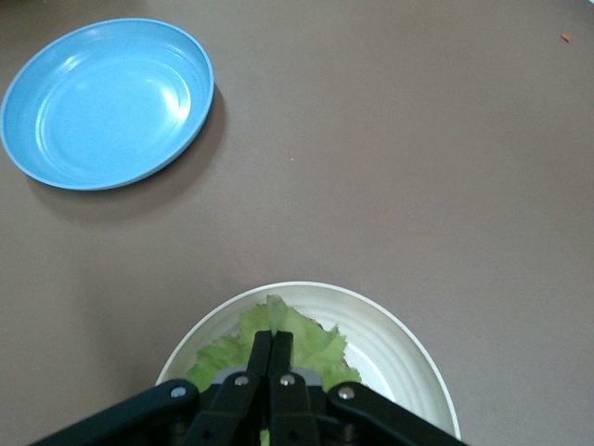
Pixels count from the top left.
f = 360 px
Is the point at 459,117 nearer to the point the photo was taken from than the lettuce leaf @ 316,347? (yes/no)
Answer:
No.
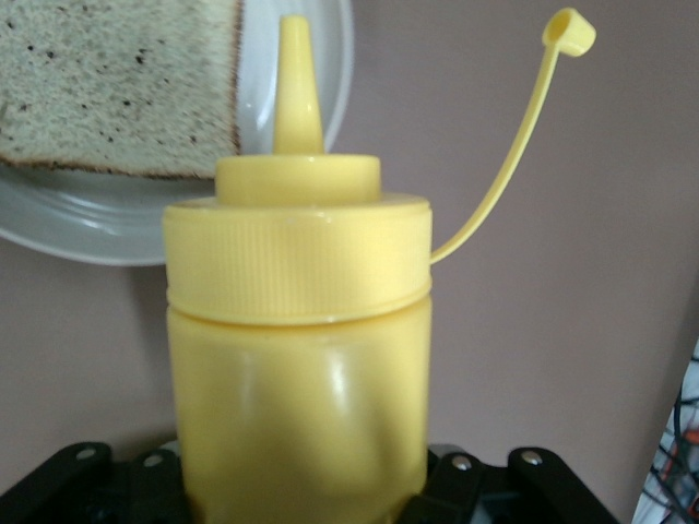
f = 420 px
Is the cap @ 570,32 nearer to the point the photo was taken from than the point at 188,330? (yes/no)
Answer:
No.
